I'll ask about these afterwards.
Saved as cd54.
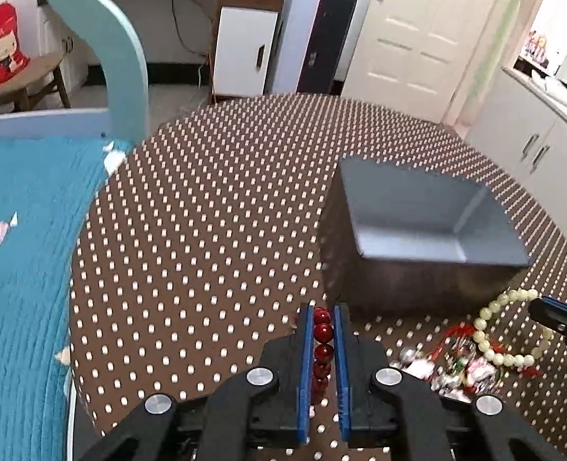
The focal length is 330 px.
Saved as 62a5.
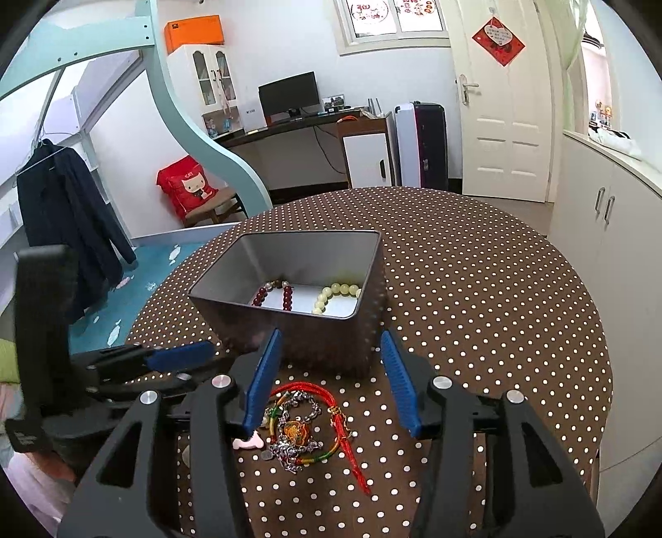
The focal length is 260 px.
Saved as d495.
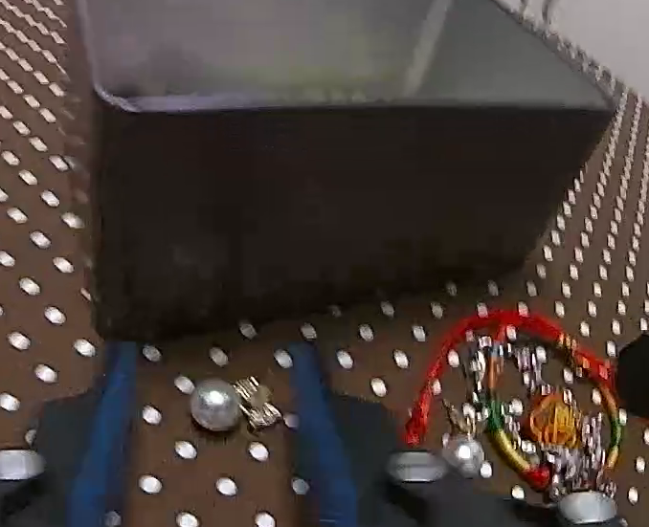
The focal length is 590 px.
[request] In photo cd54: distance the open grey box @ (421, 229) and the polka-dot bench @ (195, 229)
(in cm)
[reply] About 20 cm.
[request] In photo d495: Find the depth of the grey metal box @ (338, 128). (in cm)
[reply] Roughly 11 cm.
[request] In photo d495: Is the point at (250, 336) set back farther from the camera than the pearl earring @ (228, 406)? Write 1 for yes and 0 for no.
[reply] 1
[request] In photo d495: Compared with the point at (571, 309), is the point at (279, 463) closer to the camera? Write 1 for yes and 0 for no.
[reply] 1
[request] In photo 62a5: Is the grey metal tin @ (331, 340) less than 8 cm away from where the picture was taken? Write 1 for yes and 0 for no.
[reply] 0
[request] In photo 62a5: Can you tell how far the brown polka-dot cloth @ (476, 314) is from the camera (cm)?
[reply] It's about 20 cm away.
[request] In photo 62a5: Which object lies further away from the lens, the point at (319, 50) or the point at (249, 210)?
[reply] I'd go with the point at (319, 50).
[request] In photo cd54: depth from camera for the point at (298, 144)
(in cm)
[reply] It's about 36 cm away.
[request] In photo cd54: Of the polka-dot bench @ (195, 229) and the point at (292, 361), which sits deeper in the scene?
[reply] The polka-dot bench @ (195, 229) lies farther out.
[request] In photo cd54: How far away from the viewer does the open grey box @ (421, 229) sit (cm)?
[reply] It's roughly 29 cm from the lens.
